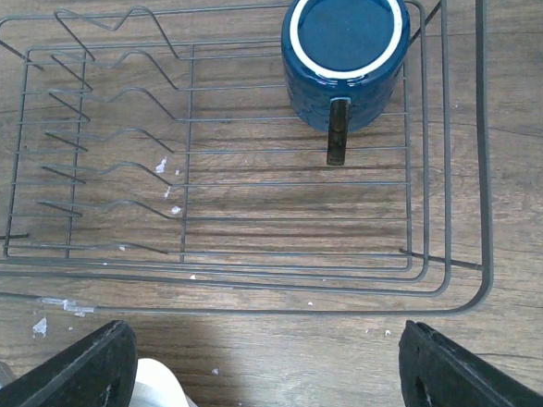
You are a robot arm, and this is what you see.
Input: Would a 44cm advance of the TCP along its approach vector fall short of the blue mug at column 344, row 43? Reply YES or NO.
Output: NO
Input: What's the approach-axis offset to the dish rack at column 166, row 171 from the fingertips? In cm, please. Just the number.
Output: 26
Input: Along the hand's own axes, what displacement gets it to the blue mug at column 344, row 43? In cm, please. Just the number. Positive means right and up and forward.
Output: 5, 7, 18
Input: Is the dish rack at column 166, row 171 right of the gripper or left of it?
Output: left
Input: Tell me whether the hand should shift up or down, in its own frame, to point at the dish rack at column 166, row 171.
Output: down
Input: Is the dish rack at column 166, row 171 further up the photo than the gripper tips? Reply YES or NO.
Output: YES
